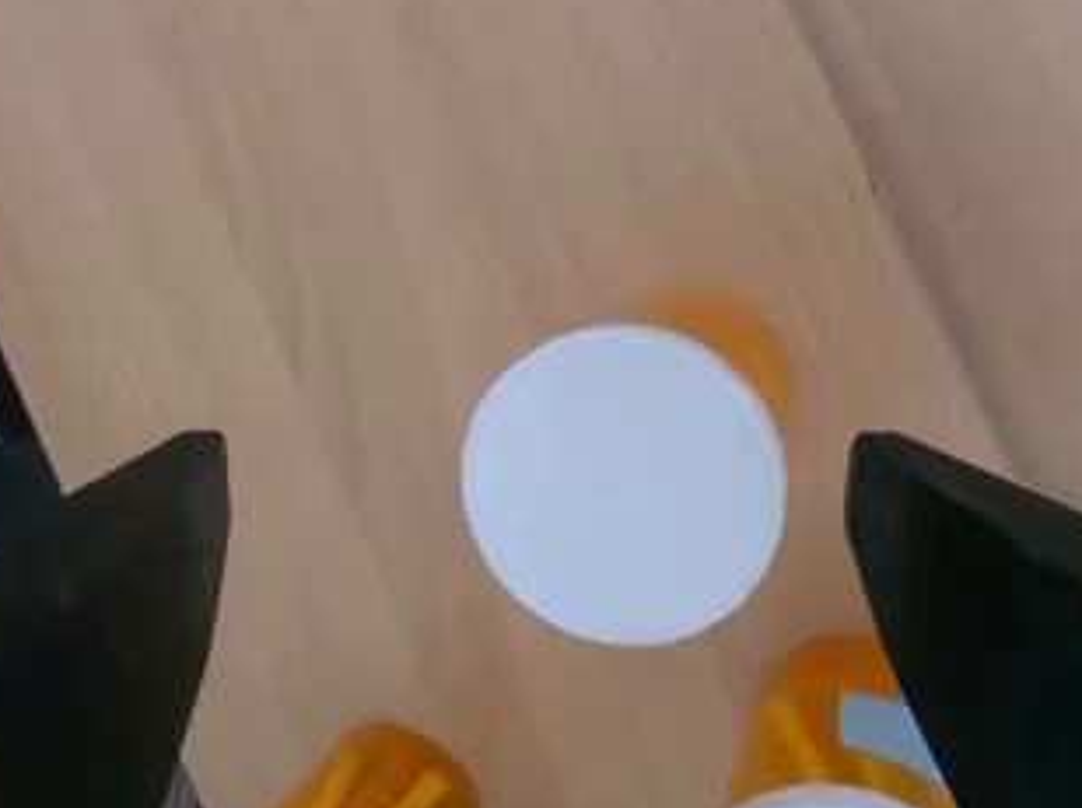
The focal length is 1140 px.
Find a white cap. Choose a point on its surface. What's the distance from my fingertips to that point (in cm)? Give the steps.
Where the fingertips would meet: at (552, 475), depth ~ 10.9 cm
White cap: at (628, 452), depth ~ 15.5 cm
Forward = object depth - fingertip depth = 15.5 - 10.9 = 4.6 cm
Right of the fingertips ~ 1.5 cm
Down from the fingertips ~ 0.5 cm
Distance = sqrt(forward**2 + right**2 + down**2) = sqrt(4.6**2 + 1.5**2 + 0.5**2) = 4.9 cm
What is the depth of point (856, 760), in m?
0.173
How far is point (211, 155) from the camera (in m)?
0.250
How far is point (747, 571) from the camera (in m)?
0.152
